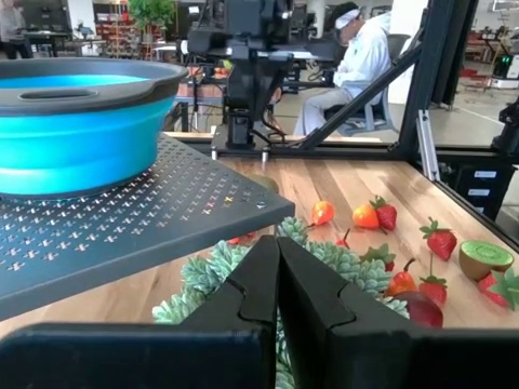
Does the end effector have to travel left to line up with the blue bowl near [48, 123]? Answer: yes
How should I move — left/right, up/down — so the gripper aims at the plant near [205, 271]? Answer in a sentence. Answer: To line the gripper up with the plant near [205, 271], it should move 3.4 centimetres left and 6.3 centimetres down.
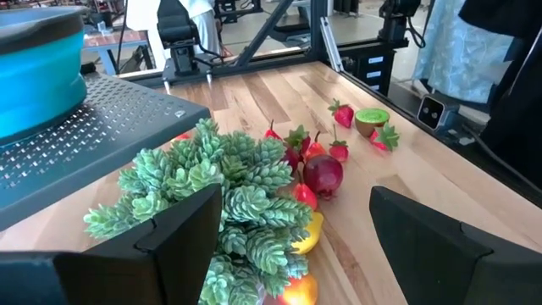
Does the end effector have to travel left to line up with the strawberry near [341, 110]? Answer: no
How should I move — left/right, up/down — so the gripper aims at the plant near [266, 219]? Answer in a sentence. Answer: To line the gripper up with the plant near [266, 219], it should move 1.4 centimetres left and 4.3 centimetres down.
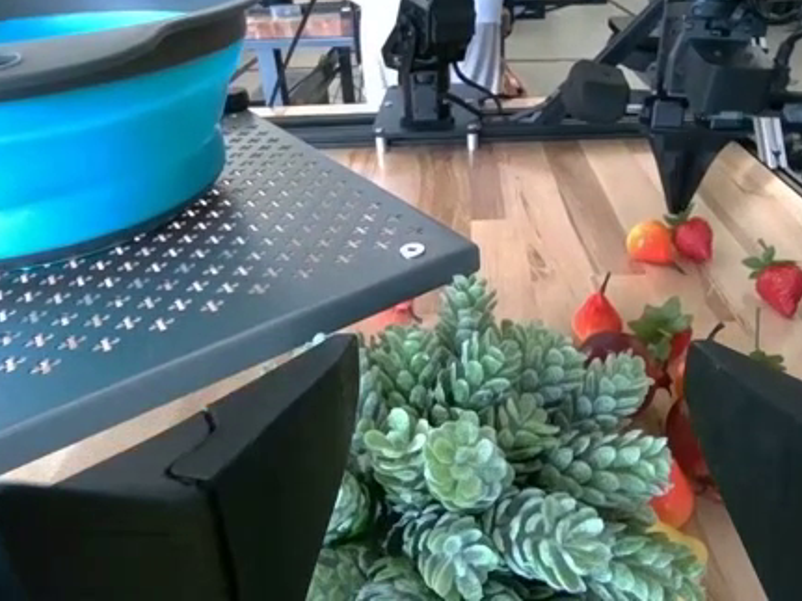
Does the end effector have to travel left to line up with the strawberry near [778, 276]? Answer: no
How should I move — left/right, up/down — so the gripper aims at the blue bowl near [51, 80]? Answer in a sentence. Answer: To line the gripper up with the blue bowl, it should move 11.8 centimetres left and 4.9 centimetres up.
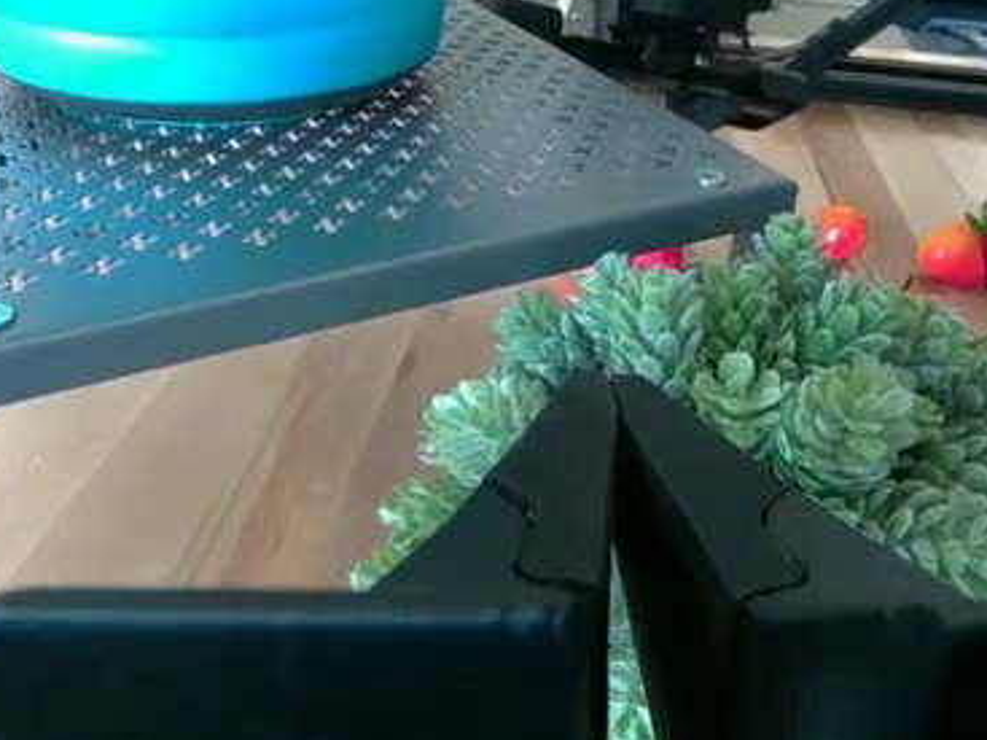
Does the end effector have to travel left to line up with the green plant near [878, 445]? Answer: no
